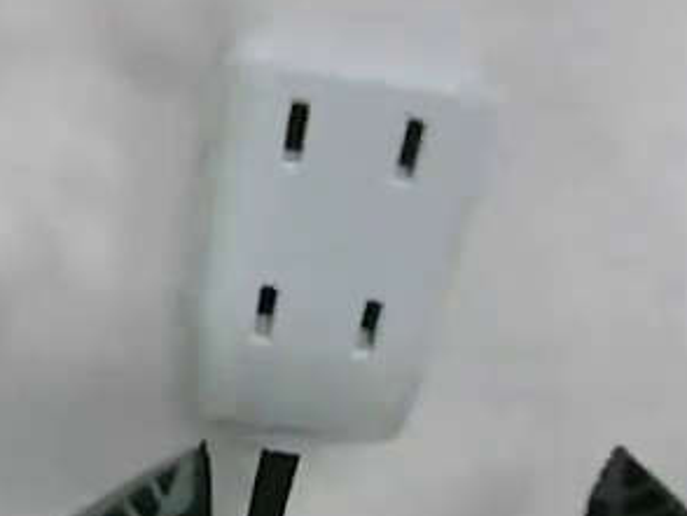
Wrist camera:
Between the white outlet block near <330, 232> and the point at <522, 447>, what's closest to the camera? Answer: The white outlet block near <330, 232>.
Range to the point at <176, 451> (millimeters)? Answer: ~152 millimeters.
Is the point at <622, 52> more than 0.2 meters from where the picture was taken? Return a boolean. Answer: False
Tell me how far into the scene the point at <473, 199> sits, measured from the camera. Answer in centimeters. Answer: ~13.7 centimeters.
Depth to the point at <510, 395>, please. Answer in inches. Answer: ~5.9 inches.
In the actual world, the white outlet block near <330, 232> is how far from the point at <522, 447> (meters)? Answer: ~0.048 meters.
